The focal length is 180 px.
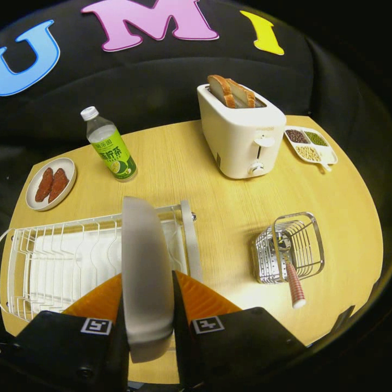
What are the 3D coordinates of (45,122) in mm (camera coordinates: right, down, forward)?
(-446, -283, 359)

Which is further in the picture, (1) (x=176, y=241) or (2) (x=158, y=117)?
(2) (x=158, y=117)

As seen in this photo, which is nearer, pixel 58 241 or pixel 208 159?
pixel 58 241

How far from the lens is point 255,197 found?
1.157ft

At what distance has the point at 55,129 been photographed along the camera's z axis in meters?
0.401

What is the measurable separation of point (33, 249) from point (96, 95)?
50.6cm

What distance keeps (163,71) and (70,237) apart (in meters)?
0.550

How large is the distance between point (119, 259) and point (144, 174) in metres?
0.224

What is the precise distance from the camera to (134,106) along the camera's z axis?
0.454 m

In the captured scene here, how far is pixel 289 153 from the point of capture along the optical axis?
1.400 feet

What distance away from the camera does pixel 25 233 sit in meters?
0.271

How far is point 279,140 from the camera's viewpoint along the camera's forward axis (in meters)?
0.286

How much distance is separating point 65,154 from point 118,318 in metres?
0.624

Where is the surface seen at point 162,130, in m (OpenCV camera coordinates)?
(-0.092, -0.232, 0.503)

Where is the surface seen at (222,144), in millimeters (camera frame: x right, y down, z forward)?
(52, -107, 315)

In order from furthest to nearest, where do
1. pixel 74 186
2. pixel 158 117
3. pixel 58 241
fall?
pixel 158 117
pixel 74 186
pixel 58 241

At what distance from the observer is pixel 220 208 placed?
0.340m

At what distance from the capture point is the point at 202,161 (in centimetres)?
41.4

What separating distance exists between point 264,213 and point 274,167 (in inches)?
5.71

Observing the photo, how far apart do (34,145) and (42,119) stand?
132 millimetres

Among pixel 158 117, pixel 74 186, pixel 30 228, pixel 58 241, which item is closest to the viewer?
pixel 30 228

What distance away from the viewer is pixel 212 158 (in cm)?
41.8
